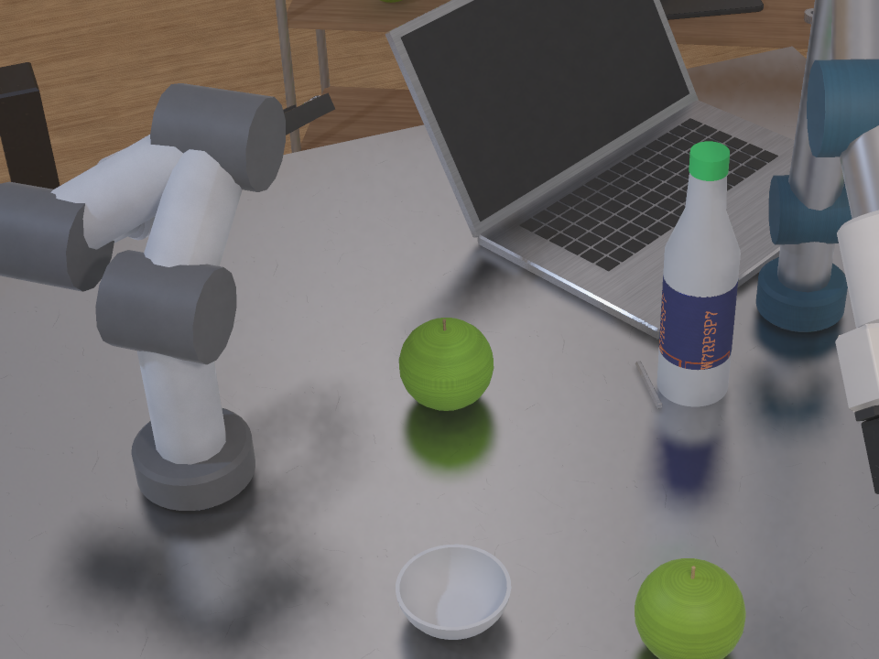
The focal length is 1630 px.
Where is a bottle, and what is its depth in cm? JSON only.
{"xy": [699, 286], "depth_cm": 128.3}
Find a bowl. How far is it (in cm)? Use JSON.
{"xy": [453, 590], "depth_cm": 120.2}
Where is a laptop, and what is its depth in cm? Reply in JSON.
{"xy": [580, 141], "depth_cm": 162.9}
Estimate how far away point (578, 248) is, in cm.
152.2
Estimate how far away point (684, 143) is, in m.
1.660
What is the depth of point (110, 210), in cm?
122.9
